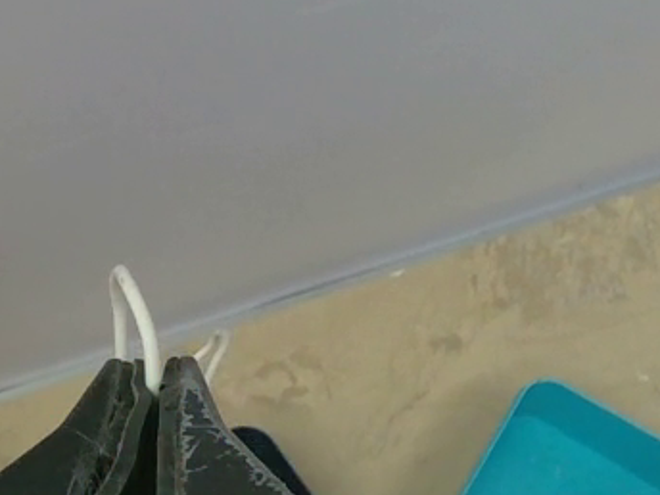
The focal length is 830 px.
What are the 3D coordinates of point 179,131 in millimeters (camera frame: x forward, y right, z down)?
(449, -84, -64)

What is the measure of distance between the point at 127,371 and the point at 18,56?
28.0 centimetres

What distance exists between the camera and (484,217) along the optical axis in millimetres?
678

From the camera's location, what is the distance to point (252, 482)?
8.8cm

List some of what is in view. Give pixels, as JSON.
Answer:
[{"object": "white cable", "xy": [133, 313]}]

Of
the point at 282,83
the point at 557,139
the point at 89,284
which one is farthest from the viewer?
the point at 557,139

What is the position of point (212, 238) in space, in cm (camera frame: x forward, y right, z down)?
(54.4, -8.0, -0.6)

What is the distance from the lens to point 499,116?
1.878 ft

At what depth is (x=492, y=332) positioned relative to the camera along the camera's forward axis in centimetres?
63.5

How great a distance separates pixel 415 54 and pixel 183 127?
0.464 ft

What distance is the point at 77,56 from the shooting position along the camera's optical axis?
37.9 centimetres

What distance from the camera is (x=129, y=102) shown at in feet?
1.365

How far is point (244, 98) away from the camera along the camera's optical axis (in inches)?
17.80

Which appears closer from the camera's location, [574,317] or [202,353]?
[202,353]

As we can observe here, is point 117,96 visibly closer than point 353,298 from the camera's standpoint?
Yes

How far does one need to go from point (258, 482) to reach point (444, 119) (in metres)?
0.481

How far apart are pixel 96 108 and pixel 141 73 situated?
0.030 meters

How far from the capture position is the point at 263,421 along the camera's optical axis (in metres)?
0.577
